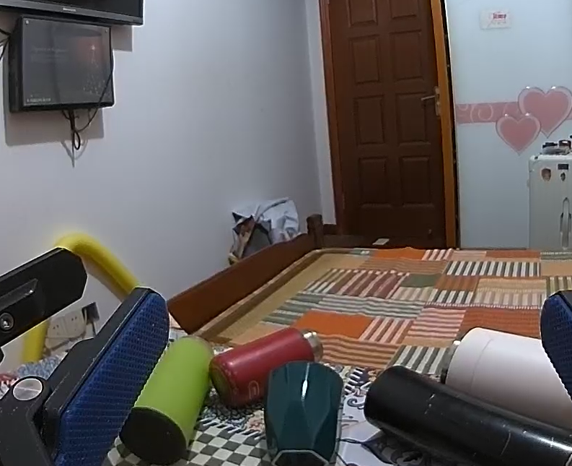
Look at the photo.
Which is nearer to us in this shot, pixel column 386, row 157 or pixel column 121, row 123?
Looks like pixel column 121, row 123.
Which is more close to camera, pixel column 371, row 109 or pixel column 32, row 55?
Pixel column 32, row 55 is nearer.
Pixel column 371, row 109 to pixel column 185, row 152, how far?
Approximately 150cm.
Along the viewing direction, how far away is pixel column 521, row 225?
The depth is 207cm.
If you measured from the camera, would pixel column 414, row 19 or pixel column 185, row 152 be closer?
Pixel column 185, row 152 is closer to the camera.
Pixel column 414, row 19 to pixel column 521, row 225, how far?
Close to 152cm.
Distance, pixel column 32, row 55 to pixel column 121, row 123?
Approximately 50cm.
